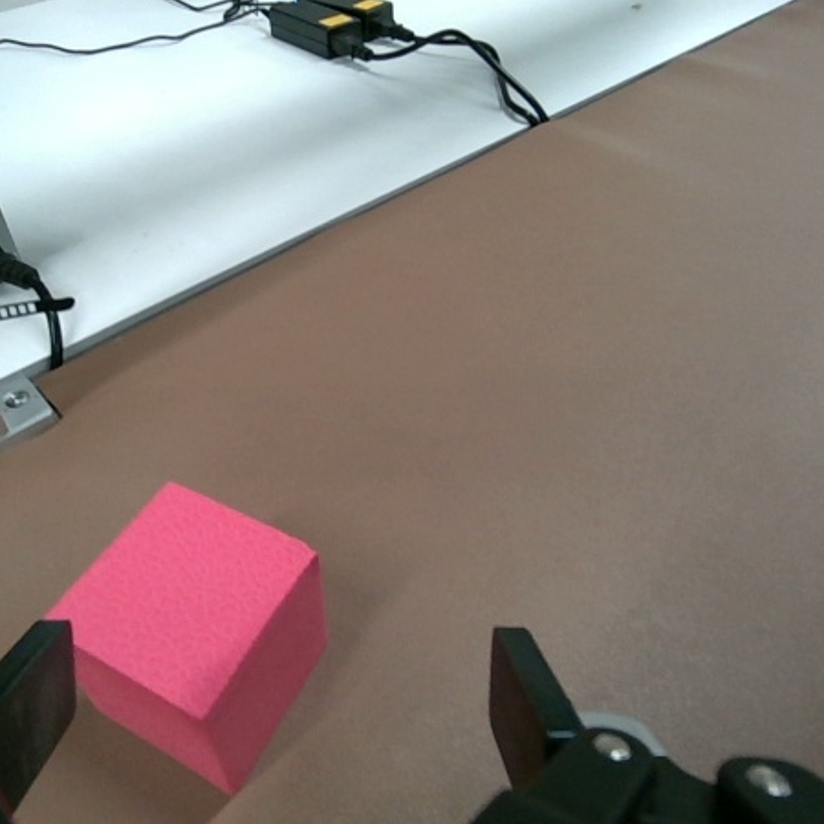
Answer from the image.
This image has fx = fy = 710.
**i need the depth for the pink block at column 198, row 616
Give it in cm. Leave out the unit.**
20.5

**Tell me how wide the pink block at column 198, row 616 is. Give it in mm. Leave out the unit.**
81

